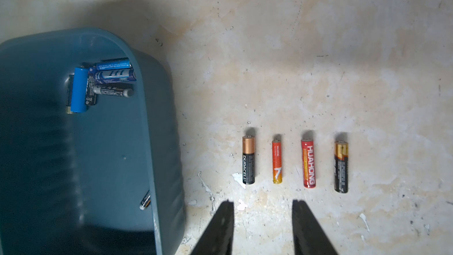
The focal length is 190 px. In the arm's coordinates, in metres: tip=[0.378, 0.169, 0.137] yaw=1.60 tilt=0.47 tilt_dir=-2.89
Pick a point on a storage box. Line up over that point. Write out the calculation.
Storage box: pixel (168, 128)
Going straight down, the gripper lands at: (269, 150)
Offset right in the picture ≈ -0.105 m
Offset up in the picture ≈ 0.025 m
Picture right, in the arm's axes = (cos(yaw), sin(yaw)) = (cos(1.60), sin(1.60)) = (-0.029, 1.000)
Picture up, in the arm's axes = (-sin(yaw), cos(yaw)) = (-1.000, -0.029)
Move = offset right × picture right + offset up × picture up = -0.105 × (-0.029, 1.000) + 0.025 × (-1.000, -0.029) = (-0.022, -0.106) m
Goal = tip + move = (0.378, 0.169) + (-0.022, -0.106) = (0.356, 0.063) m
Distance to move = √((-0.022)² + (-0.106)²) = 0.108 m
Already lined up (within 0.02 m)? 0.108 ≥ 0.02, so no
